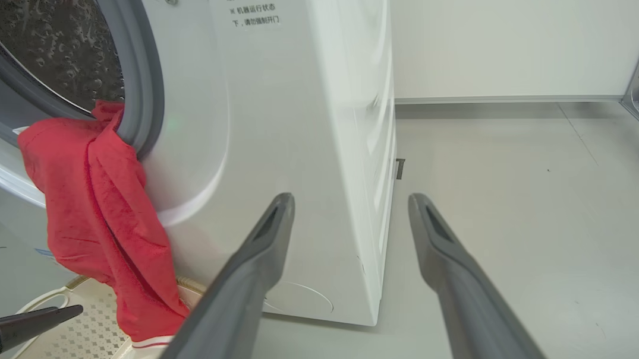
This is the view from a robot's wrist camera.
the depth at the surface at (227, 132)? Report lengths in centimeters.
roughly 20.3 centimetres

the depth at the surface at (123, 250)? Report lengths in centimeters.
roughly 29.3 centimetres

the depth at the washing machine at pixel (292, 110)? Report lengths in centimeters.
roughly 18.2 centimetres

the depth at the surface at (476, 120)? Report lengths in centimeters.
roughly 72.1 centimetres

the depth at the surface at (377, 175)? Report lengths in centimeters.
roughly 35.6 centimetres

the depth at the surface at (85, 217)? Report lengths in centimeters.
roughly 28.3 centimetres

